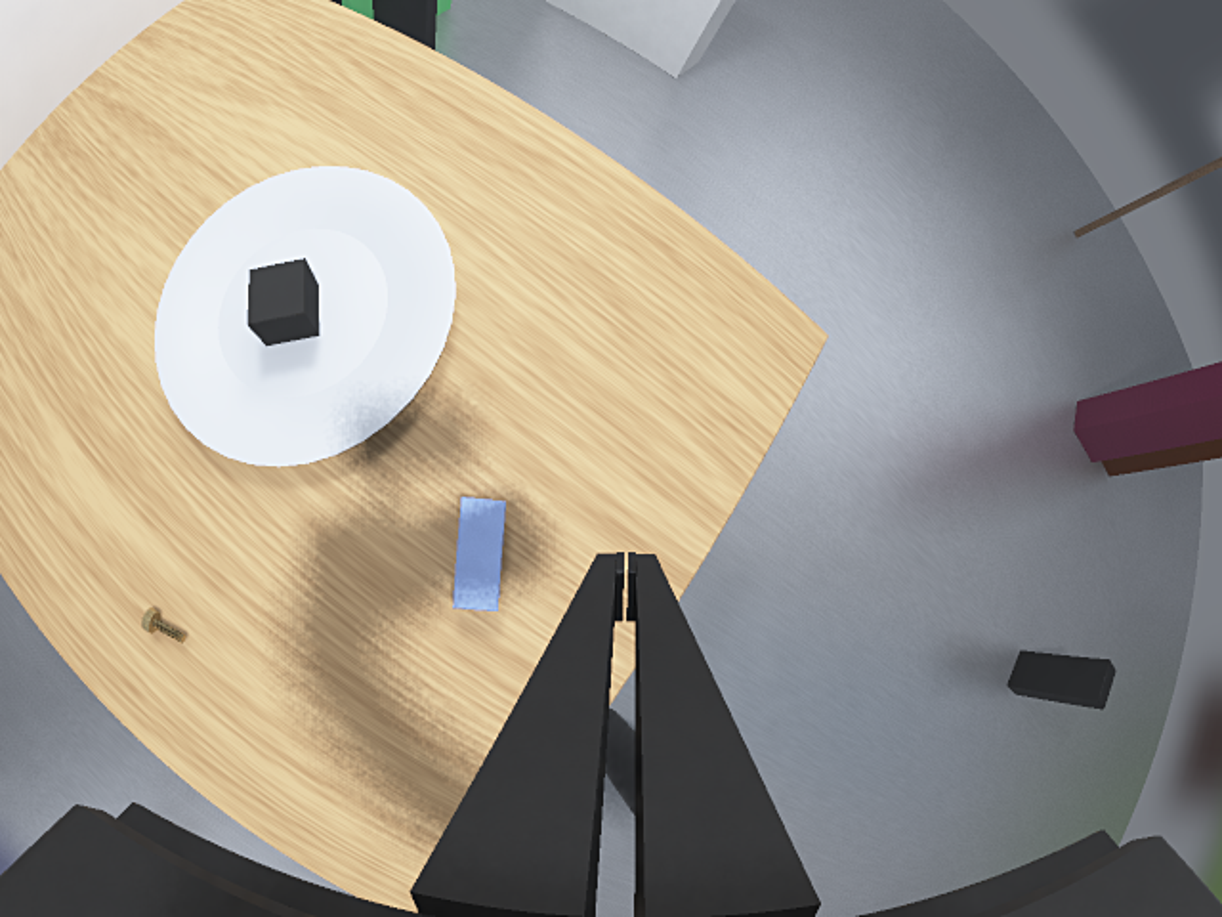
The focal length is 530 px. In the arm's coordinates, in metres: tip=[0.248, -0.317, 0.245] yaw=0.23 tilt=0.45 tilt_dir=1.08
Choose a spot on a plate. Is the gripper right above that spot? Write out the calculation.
Plate: pixel (359, 316)
Where the gripper would land: (524, 551)
Gap right in the image ≈ -0.143 m
Gap up in the image ≈ 0.172 m
Image right, in the arm's axes = (cos(yaw), sin(yaw)) = (cos(0.23), sin(0.23)) = (0.974, 0.228)
Image up, in the arm's axes = (-sin(yaw), cos(yaw)) = (-0.228, 0.974)
Move = gap right × image right + gap up × image up = -0.143 × (0.974, 0.228) + 0.172 × (-0.228, 0.974) = (-0.178, 0.135) m
Target = tip + move = (0.248, -0.317) + (-0.178, 0.135) = (0.070, -0.182) m
Length of the move = √((-0.178)² + 0.135²) = 0.223 m
Lined up (within 0.02 m)? 0.223 ≥ 0.02, so no
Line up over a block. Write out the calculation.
Block: pixel (480, 554)
Where the gripper would land: (524, 551)
Gap right in the image ≈ -0.035 m
Gap up in the image ≈ -0.003 m
Image right, in the arm's axes = (cos(yaw), sin(yaw)) = (cos(0.23), sin(0.23)) = (0.974, 0.228)
Image up, in the arm's axes = (-sin(yaw), cos(yaw)) = (-0.228, 0.974)
Move = gap right × image right + gap up × image up = -0.035 × (0.974, 0.228) + (-0.003) × (-0.228, 0.974) = (-0.033, -0.011) m
Target = tip + move = (0.248, -0.317) + (-0.033, -0.011) = (0.215, -0.328) m
Length of the move = √((-0.033)² + (-0.011)²) = 0.035 m
Already lined up (within 0.02 m)? 0.035 ≥ 0.02, so no
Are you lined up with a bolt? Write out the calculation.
Bolt: pixel (159, 625)
Where the gripper would land: (524, 551)
Gap right in the image ≈ -0.292 m
Gap up in the image ≈ -0.080 m
Image right, in the arm's axes = (cos(yaw), sin(yaw)) = (cos(0.23), sin(0.23)) = (0.974, 0.228)
Image up, in the arm's axes = (-sin(yaw), cos(yaw)) = (-0.228, 0.974)
Move = gap right × image right + gap up × image up = -0.292 × (0.974, 0.228) + (-0.080) × (-0.228, 0.974) = (-0.266, -0.144) m
Target = tip + move = (0.248, -0.317) + (-0.266, -0.144) = (-0.018, -0.461) m
Length of the move = √((-0.266)² + (-0.144)²) = 0.302 m
Lined up (within 0.02 m)? 0.302 ≥ 0.02, so no
